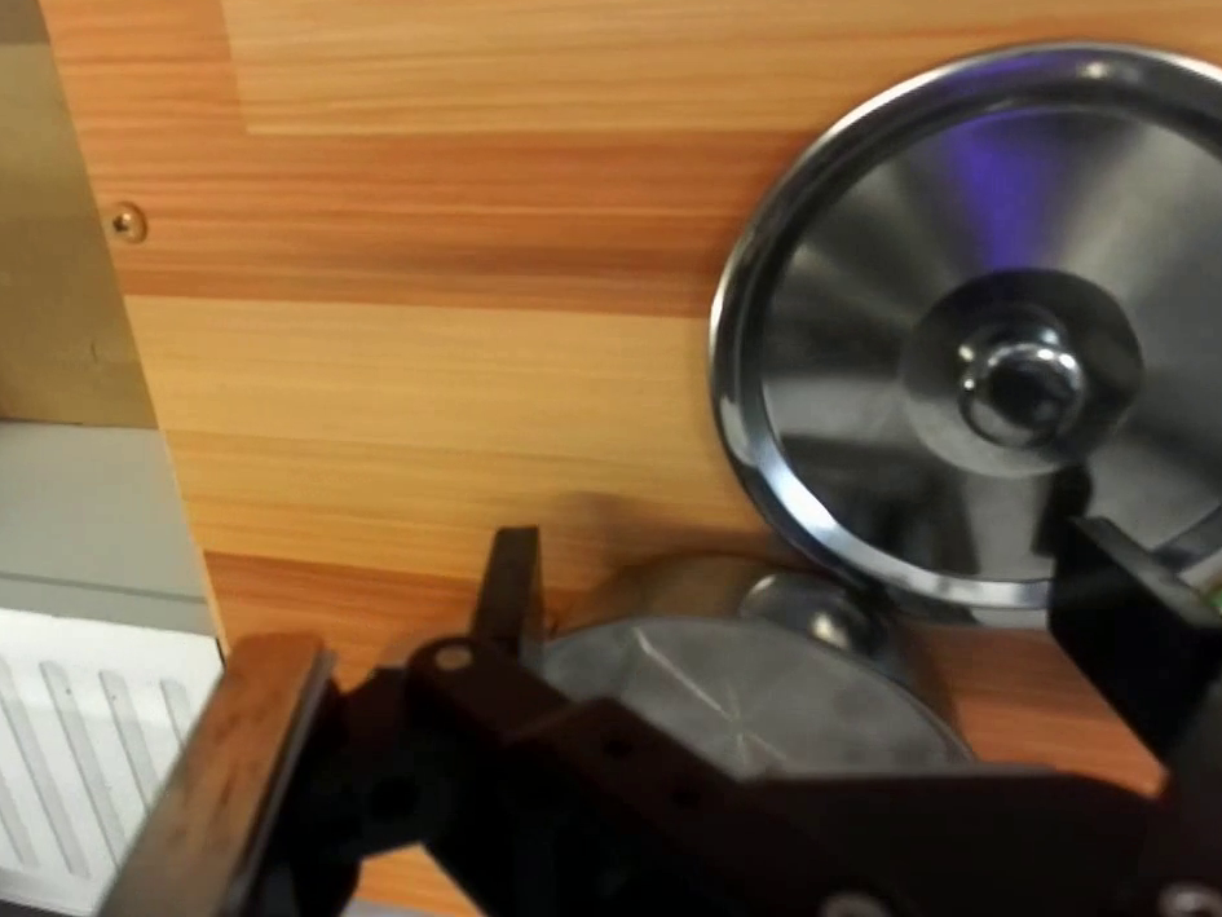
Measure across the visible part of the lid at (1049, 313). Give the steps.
Real size ≈ 8.7 cm
Opposite edges: (1049, 45), (1049, 576)
Apparent size = 576 - 45 = 531 px
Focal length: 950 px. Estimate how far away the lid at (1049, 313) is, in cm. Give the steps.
Distance = focal length * real size / apparent size = 950 * 8.7 / 531 = 15.6 cm
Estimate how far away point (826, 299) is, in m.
0.156
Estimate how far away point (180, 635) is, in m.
0.231
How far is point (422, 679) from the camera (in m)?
0.110
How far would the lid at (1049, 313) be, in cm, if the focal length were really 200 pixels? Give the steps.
Distance = focal length * real size / apparent size = 200 * 8.7 / 531 = 3.3 cm
